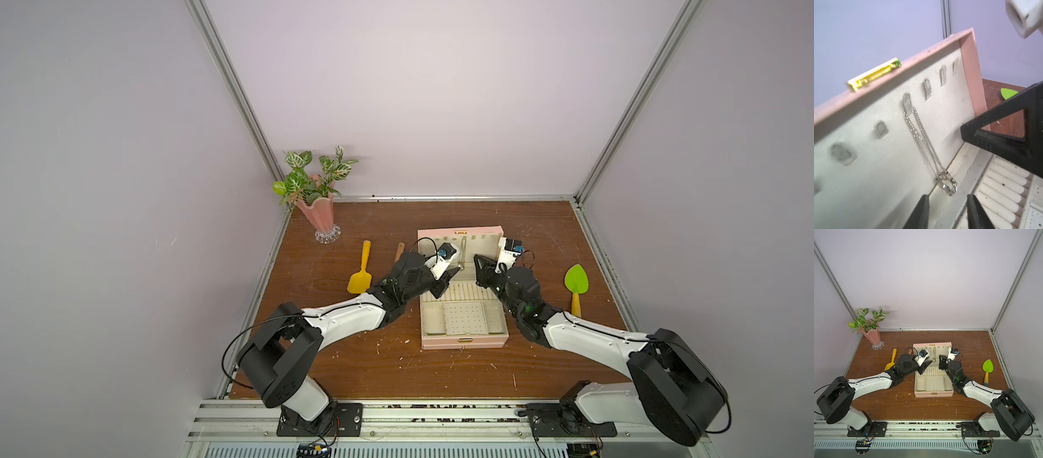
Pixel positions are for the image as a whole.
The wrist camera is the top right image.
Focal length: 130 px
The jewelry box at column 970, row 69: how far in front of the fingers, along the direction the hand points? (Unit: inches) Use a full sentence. The approach depth from the fingertips to the jewelry box at column 970, row 69 is about 4.5 in.
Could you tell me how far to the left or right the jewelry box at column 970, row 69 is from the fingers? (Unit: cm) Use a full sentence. Taken left-right from the claw, the jewelry box at column 970, row 69 is located 3.2 cm right.
